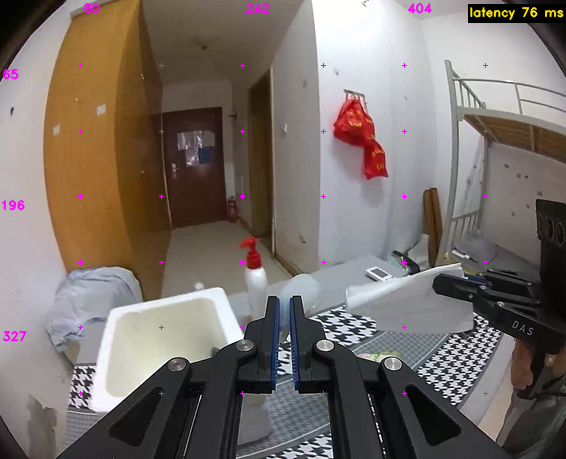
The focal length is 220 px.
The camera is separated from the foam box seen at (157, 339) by 256 mm.
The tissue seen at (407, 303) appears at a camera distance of 170 mm.
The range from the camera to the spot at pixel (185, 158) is 3290 mm.
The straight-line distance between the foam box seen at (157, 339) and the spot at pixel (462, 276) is 382 mm.
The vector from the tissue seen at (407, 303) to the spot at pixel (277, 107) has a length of 2037 mm.
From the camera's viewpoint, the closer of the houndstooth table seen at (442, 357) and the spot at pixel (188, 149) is the houndstooth table seen at (442, 357).
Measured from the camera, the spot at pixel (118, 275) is 1022 mm away.
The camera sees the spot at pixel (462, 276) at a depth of 143 mm.
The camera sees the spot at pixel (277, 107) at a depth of 1813 mm.
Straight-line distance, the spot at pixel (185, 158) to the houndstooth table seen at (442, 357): 3851 mm.
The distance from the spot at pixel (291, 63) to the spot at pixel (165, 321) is 1920 mm.
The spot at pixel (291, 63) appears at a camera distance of 1427 mm.
